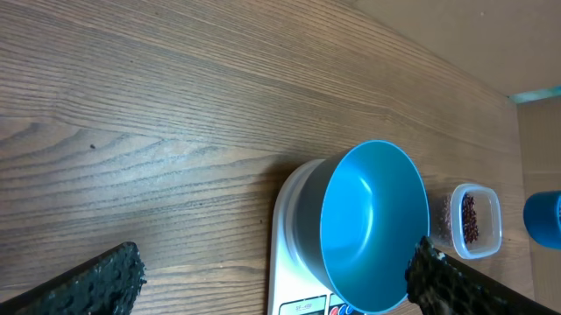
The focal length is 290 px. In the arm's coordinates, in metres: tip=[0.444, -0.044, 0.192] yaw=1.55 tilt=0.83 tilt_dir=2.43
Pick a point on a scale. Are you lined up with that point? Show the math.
Scale: at (301, 297)
Spot straight below the gripper: (155, 220)
Offset right in the image ≈ 0.154 m
Offset up in the image ≈ -0.086 m
Image right, in the arm's axes = (cos(yaw), sin(yaw)) = (cos(1.55), sin(1.55)) = (0.021, 1.000)
Image up, in the arm's axes = (-sin(yaw), cos(yaw)) = (-1.000, 0.021)
Move = offset right × image right + offset up × image up = 0.154 × (0.021, 1.000) + (-0.086) × (-1.000, 0.021) = (0.089, 0.152) m
Target = tip + move = (0.444, -0.044) + (0.089, 0.152) = (0.533, 0.108) m
Length of the move = √(0.089² + 0.152²) = 0.176 m
Lined up (within 0.02 m)? 0.176 ≥ 0.02, so no
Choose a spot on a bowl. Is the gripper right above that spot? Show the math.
Bowl: at (361, 215)
Spot straight below the gripper: (155, 220)
Offset right in the image ≈ 0.243 m
Offset up in the image ≈ 0.002 m
Image right, in the arm's axes = (cos(yaw), sin(yaw)) = (cos(1.55), sin(1.55)) = (0.021, 1.000)
Image up, in the arm's axes = (-sin(yaw), cos(yaw)) = (-1.000, 0.021)
Move = offset right × image right + offset up × image up = 0.243 × (0.021, 1.000) + 0.002 × (-1.000, 0.021) = (0.003, 0.243) m
Target = tip + move = (0.444, -0.044) + (0.003, 0.243) = (0.447, 0.199) m
Length of the move = √(0.003² + 0.243²) = 0.243 m
Lined up (within 0.02 m)? 0.243 ≥ 0.02, so no
